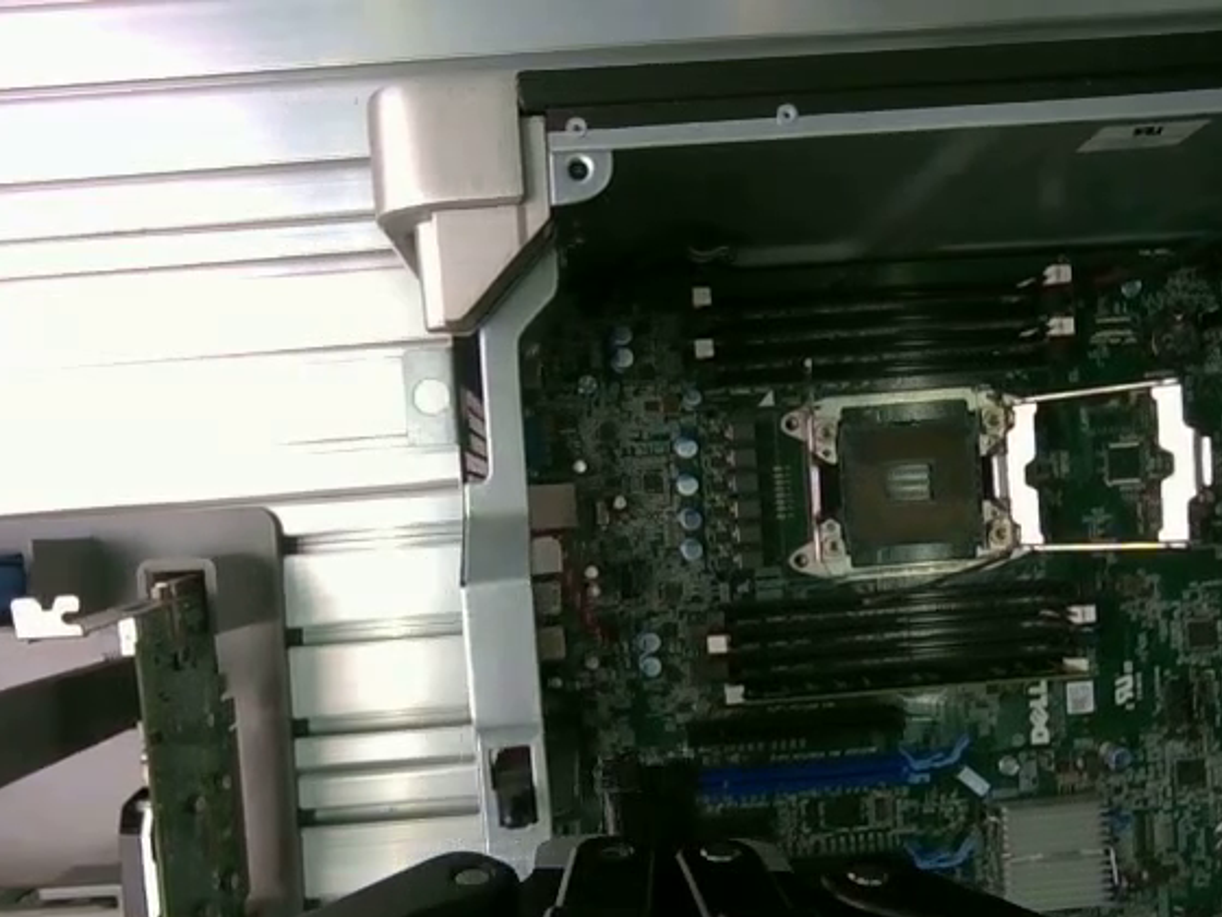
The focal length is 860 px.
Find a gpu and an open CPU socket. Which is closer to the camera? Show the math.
Gpu: pixel (186, 765), depth ≈ 30.5 cm
Open CPU socket: pixel (911, 479), depth ≈ 35.0 cm
Comparison: 30.5 < 35.0
Closer to the camera: gpu
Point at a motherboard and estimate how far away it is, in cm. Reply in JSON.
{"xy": [775, 658], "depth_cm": 34.8}
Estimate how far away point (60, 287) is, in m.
0.362
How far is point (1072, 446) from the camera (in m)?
0.353
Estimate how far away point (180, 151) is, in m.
0.359
